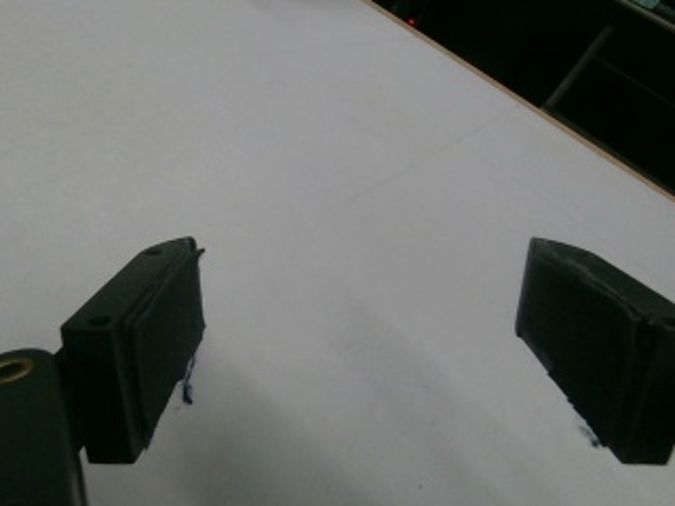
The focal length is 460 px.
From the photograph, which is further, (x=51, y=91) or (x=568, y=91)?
(x=568, y=91)

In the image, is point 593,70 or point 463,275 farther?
point 593,70

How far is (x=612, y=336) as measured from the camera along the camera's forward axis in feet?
0.24

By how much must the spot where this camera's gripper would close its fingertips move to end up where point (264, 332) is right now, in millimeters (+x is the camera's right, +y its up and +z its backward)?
(-28, -18, -28)

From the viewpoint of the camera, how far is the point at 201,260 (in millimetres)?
150

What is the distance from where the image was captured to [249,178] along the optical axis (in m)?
0.19

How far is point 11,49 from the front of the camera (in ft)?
0.61

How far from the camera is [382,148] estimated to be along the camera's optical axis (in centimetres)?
25.2

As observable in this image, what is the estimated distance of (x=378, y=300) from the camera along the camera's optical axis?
0.555 feet

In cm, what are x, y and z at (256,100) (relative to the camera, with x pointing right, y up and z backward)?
(-4.2, 7.9, -23.6)

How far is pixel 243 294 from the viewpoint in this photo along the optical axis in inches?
5.80

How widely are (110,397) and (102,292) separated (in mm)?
17

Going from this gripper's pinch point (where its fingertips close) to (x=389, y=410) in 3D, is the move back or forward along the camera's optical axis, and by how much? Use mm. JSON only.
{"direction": "forward", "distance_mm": 26}

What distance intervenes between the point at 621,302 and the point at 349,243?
0.393 feet

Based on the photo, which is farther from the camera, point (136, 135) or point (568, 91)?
point (568, 91)

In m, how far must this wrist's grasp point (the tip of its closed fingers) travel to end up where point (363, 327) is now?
0.05

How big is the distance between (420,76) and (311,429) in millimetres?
306

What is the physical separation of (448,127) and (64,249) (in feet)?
0.82

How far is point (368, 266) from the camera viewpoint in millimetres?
180

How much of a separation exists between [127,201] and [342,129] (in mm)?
130

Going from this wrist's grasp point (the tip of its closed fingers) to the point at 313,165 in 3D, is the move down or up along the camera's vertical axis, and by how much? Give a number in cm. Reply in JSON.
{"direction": "up", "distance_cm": 4.7}

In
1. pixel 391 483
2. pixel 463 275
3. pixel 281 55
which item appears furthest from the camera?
pixel 281 55

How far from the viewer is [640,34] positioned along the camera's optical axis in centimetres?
117.2

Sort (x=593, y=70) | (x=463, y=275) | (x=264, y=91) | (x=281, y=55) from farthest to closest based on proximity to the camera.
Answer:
(x=593, y=70) > (x=281, y=55) > (x=264, y=91) > (x=463, y=275)

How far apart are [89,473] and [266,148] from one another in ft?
0.49

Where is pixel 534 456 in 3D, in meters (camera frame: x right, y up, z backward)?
(0.063, -0.065, -0.148)

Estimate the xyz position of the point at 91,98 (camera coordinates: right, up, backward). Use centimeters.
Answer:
(-10.2, 6.4, -18.5)
